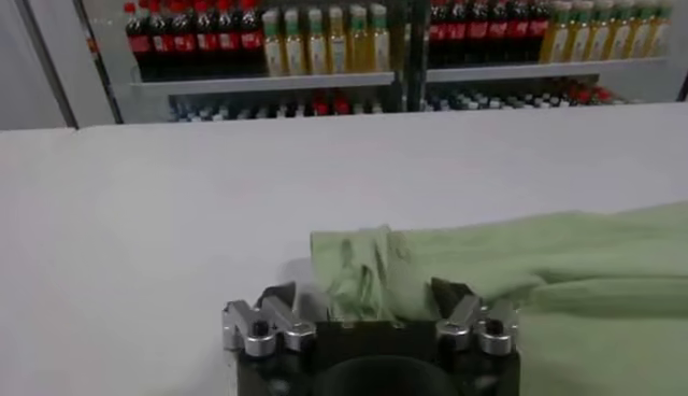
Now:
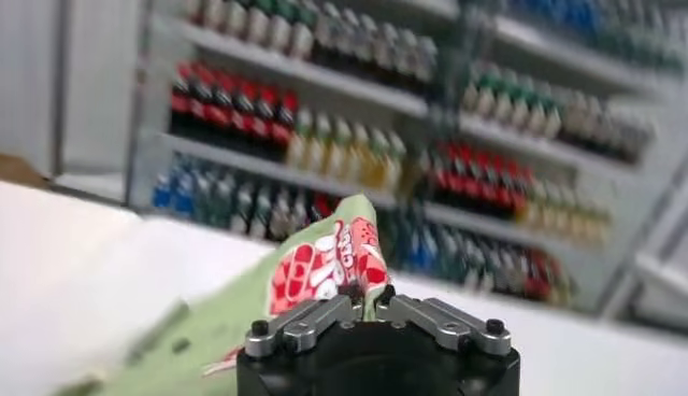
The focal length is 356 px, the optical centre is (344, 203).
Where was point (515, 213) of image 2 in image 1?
[538, 47]
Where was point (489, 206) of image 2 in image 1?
[501, 44]
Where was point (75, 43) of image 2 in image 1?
[46, 32]
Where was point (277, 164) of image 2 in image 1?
[261, 77]
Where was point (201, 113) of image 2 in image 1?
[165, 48]
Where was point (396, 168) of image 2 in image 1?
[383, 36]
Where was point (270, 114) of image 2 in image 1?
[231, 24]
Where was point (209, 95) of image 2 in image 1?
[162, 24]
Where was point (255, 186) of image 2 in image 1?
[252, 111]
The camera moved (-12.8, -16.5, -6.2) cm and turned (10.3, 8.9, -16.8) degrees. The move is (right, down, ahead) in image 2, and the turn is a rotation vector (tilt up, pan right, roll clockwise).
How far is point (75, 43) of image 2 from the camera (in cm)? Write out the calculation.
Match in image 1: (46, 32)
Lens distortion: small
Without the rotation = (46, 32) rotated by (-10.3, -8.9, 16.8) degrees = (34, -1)
Parallax in y = -1 − 43 = -44 px
Pixels from centre = -1 − 203 = -204 px
Depth = (focal length × move down − pixels from centre × move ahead) ÷ parallax = (356 × (-16.5) − (-204) × (-6.2)) ÷ (-44) = (-5874 − 1264.8) ÷ (-44) = -7138.8 ÷ (-44) = 162.2 cm
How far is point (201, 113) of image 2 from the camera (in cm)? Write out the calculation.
Match in image 1: (165, 48)
Lens distortion: small
Without the rotation = (165, 48) rotated by (-10.3, -8.9, 16.8) degrees = (153, 57)
Parallax in y = 57 − 113 = -56 px
Pixels from centre = 57 − 203 = -146 px
Depth = (focal length × move down − pixels from centre × move ahead) ÷ parallax = (356 × (-16.5) − (-146) × (-6.2)) ÷ (-56) = (-5874 − 905.2) ÷ (-56) = -6779.2 ÷ (-56) = 121.1 cm
